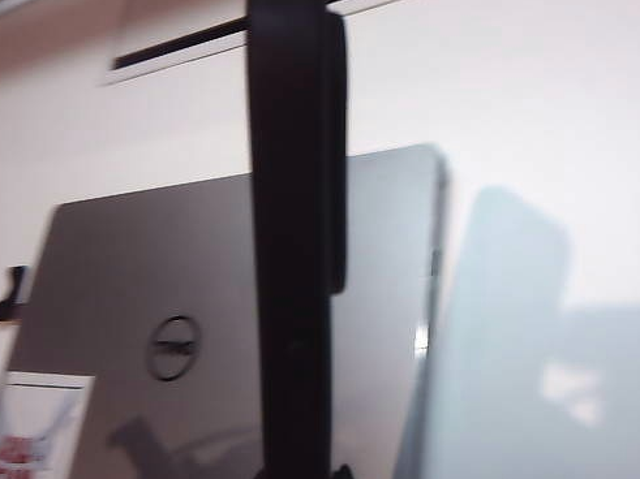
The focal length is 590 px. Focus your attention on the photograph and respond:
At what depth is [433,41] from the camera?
370 mm

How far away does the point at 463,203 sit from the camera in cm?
31.8

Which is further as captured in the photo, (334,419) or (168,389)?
(168,389)

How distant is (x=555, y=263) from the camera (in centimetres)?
28.0

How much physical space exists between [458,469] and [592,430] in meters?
0.063

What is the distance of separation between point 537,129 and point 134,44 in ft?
1.286

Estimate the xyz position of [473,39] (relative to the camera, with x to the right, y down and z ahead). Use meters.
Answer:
(0.092, -0.119, 0.354)

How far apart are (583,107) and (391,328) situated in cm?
15.1

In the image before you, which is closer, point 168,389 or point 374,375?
point 374,375

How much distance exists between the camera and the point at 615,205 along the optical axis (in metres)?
0.274

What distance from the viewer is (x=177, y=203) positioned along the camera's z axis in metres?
0.412

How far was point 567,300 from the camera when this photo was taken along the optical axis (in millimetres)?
270

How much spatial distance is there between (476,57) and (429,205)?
104mm

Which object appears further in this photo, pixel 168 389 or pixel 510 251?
pixel 168 389

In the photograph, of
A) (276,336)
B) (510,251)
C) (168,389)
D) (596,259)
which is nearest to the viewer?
(276,336)

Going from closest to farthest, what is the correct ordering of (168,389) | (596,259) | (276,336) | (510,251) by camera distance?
(276,336) < (596,259) < (510,251) < (168,389)

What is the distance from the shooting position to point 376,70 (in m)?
0.387

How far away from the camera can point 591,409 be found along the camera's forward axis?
24.9 centimetres

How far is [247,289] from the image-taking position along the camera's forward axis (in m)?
0.353

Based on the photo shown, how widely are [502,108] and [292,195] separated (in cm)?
29.0

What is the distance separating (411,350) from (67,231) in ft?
1.002

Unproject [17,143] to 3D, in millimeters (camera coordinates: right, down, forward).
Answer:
(-291, -92, 604)

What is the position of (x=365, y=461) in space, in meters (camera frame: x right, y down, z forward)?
(0.021, 0.104, 0.274)
